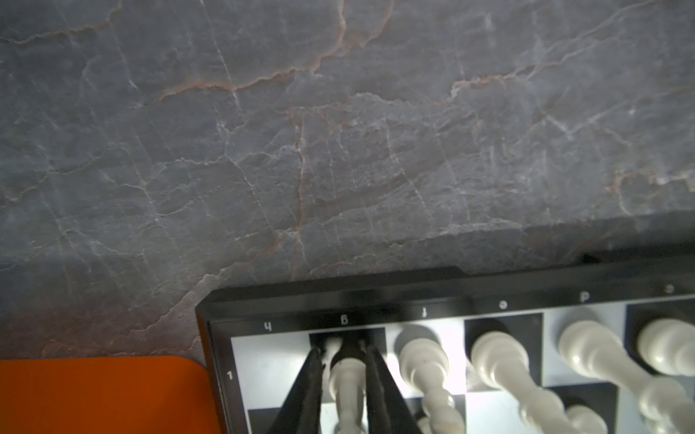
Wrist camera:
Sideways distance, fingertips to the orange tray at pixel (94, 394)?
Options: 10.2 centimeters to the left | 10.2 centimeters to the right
10.2 centimeters to the left

